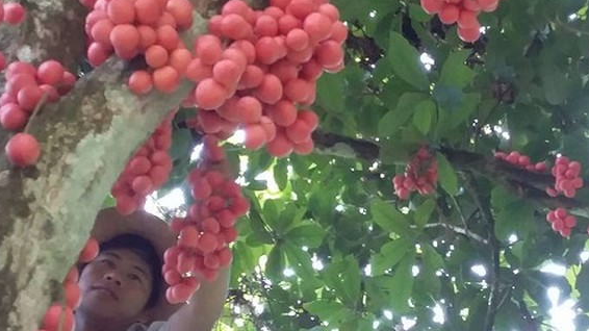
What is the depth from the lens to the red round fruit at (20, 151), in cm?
122.1
